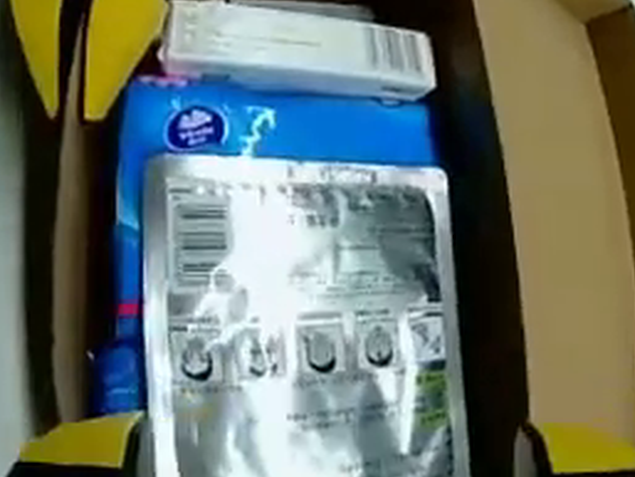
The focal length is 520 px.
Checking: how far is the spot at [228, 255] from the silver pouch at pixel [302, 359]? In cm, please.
4.3 cm.
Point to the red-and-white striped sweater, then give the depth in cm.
There isn't a red-and-white striped sweater in this view.
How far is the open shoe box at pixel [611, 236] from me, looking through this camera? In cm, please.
25.3 cm.
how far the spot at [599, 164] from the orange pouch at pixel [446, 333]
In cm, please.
I'd need a view that shows the orange pouch, and this one doesn't.
